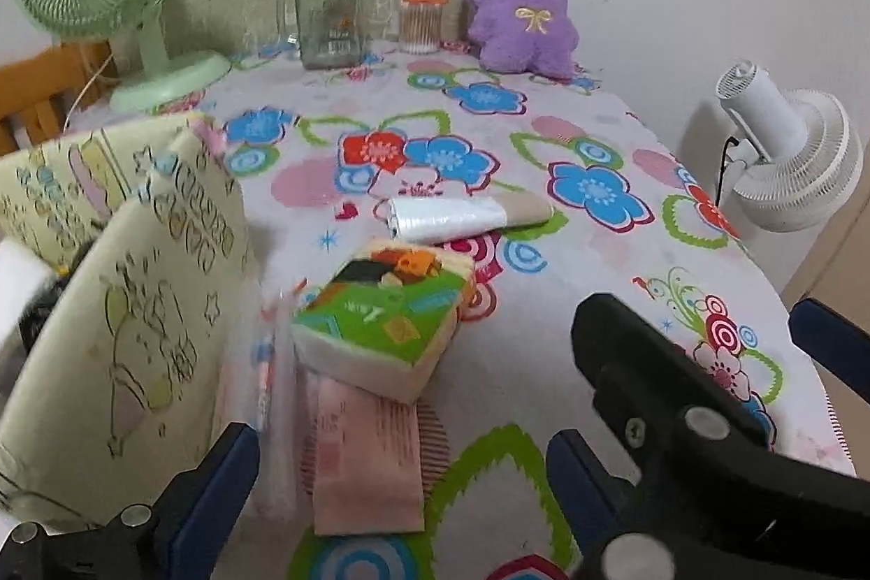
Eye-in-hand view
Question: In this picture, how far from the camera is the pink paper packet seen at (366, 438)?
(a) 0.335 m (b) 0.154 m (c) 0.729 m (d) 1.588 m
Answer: b

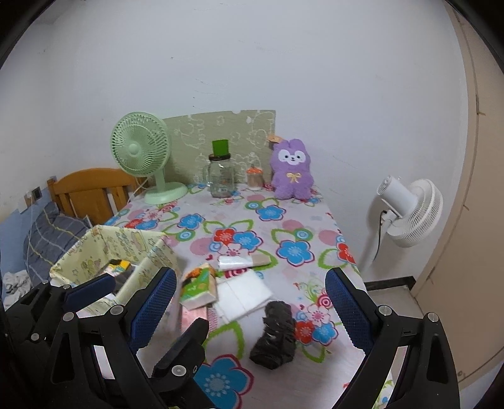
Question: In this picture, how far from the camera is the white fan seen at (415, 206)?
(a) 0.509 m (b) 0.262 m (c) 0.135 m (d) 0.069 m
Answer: a

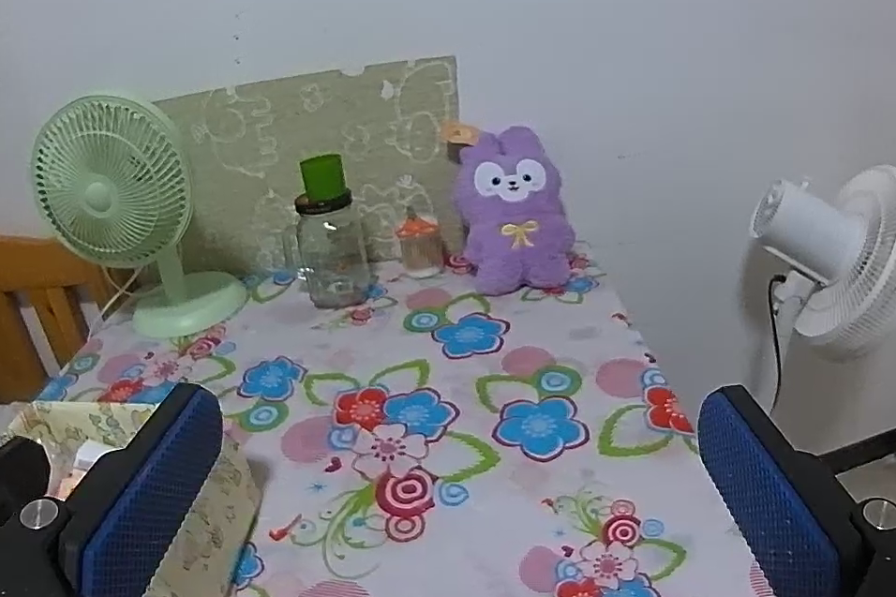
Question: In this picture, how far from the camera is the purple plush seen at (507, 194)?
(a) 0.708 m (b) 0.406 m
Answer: a

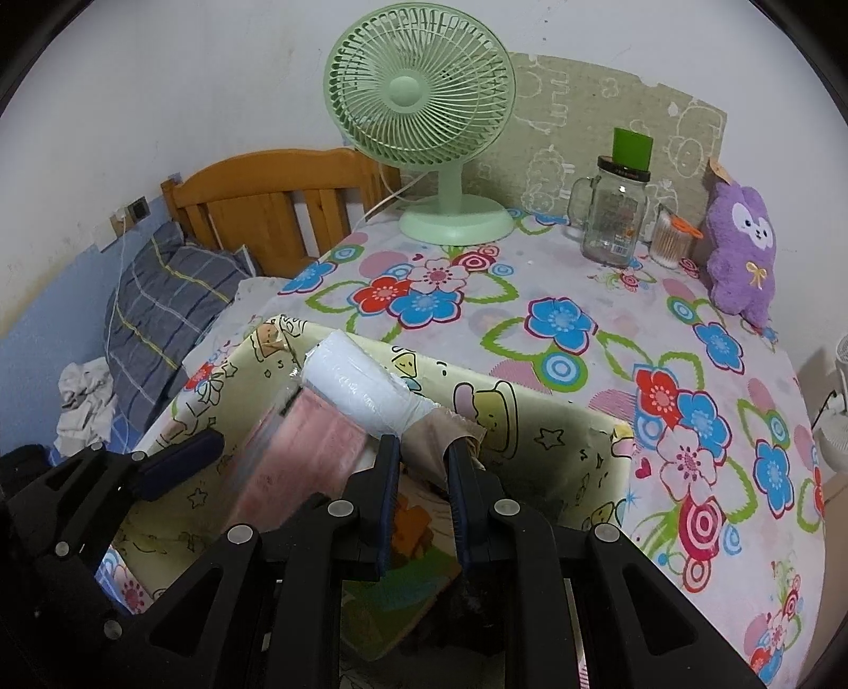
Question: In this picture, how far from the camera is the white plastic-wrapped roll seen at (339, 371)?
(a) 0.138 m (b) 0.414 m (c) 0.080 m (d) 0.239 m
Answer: a

